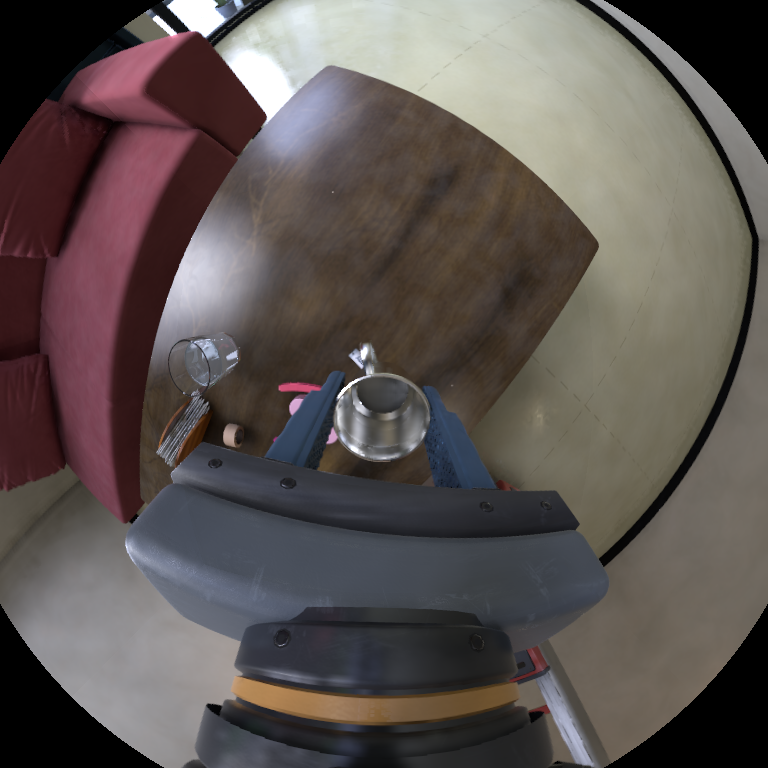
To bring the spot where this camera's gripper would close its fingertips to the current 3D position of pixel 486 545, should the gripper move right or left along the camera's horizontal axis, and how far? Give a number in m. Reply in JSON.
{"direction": "right", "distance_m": 0.027}

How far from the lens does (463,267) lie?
32.9cm

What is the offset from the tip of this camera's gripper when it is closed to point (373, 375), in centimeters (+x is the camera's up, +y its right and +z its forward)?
(1.2, -0.5, -5.6)

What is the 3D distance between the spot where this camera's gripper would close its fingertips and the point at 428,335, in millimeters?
181

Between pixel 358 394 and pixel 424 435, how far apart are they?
0.235 feet

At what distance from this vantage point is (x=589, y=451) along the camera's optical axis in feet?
3.128

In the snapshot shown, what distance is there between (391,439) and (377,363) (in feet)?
0.184

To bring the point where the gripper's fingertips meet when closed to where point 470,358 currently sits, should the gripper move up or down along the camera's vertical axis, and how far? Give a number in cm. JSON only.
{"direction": "up", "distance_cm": 4.4}

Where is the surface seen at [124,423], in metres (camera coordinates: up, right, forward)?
(-0.124, -0.812, 0.546)

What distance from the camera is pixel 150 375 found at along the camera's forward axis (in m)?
0.379

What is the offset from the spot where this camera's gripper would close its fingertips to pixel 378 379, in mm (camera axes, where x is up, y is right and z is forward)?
(11, -3, 2)

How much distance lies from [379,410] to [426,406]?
6.8 centimetres

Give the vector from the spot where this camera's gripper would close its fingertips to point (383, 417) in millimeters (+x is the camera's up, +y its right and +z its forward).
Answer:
(-20, 1, 10)

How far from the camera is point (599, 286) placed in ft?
2.356

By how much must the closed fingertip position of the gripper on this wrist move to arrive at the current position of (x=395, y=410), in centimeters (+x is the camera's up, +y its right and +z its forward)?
(-1.5, 1.1, 1.1)

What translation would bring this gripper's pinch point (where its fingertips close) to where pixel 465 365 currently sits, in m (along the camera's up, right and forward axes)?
(0.034, 0.120, 0.167)

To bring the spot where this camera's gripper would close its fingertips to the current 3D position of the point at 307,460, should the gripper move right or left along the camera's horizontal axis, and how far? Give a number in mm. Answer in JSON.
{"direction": "left", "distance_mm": 28}

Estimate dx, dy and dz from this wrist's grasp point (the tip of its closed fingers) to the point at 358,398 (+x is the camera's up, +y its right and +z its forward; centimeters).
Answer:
(-0.5, -1.9, 0.8)

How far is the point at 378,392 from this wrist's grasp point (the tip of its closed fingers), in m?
0.007

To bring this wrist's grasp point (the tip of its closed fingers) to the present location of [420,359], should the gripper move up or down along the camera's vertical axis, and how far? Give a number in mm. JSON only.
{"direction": "up", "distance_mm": 42}
